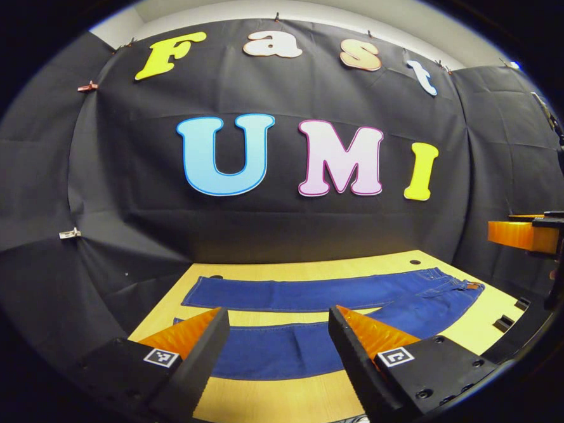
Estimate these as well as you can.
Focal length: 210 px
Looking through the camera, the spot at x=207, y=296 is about five hundred thirty-one millimetres away.
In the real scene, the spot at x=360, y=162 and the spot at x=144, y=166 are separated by seven hundred fifty-one millimetres, point to point.
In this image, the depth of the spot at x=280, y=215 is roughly six hundred ninety-eight millimetres.
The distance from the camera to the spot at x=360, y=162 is six hundred seventy-six millimetres.
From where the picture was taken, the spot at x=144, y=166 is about five hundred fifty-three millimetres away.
